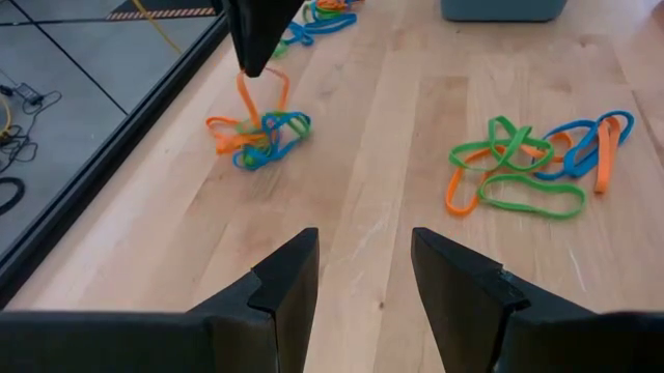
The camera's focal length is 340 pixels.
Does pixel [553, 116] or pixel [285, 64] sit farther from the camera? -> Pixel [285, 64]
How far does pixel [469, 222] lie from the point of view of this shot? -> 24.9 centimetres
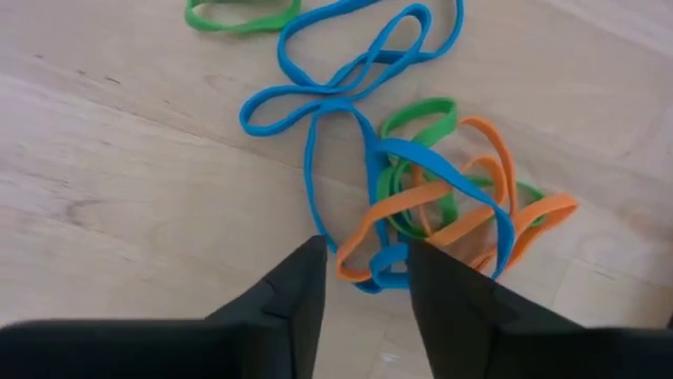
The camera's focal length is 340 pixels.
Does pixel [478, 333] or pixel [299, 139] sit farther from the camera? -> Pixel [299, 139]
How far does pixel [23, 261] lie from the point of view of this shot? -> 12.9 centimetres
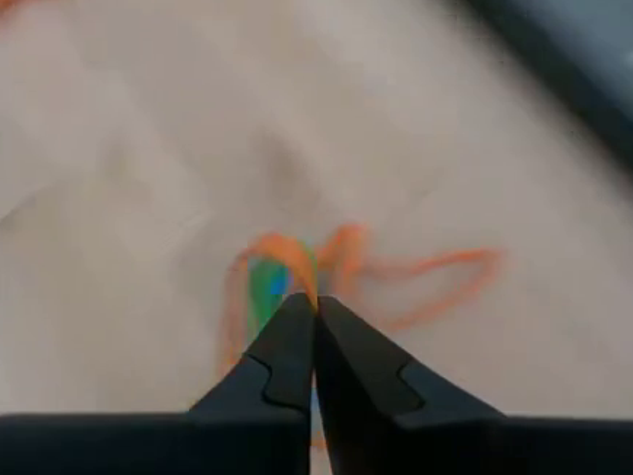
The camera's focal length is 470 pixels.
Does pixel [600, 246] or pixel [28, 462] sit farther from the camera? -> Pixel [600, 246]
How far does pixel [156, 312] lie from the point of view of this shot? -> 20.7 centimetres
